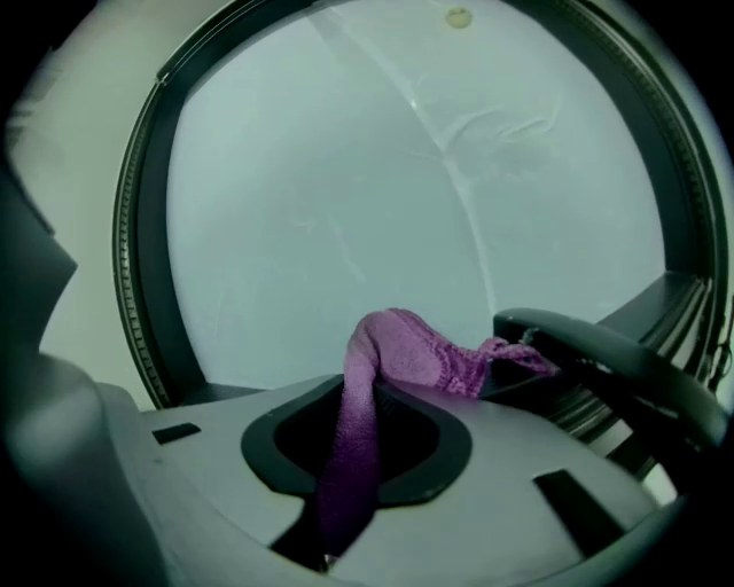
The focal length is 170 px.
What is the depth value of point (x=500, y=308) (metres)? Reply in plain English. Its depth is about 0.113 m.
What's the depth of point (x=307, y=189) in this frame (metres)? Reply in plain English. 0.129 m or so.
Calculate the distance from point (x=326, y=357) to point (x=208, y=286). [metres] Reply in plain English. 0.176 m
